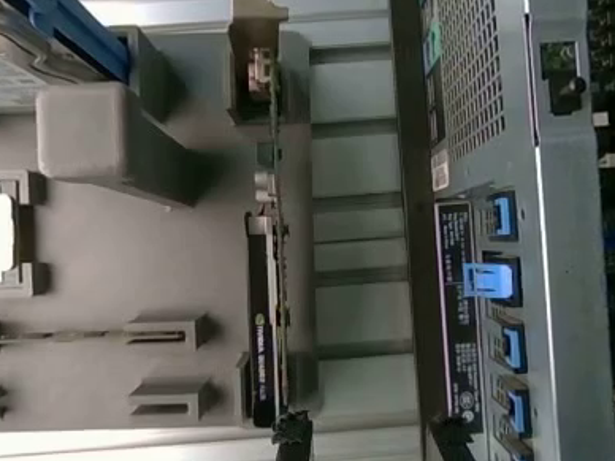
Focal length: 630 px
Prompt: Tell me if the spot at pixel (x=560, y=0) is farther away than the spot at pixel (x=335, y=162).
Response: no

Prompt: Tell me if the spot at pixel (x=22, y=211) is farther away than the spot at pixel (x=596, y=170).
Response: yes

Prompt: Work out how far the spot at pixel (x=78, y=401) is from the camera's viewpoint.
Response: 0.332 meters

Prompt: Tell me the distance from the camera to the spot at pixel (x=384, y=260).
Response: 0.335 meters

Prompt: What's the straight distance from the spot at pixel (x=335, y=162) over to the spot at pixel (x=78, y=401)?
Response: 0.187 meters

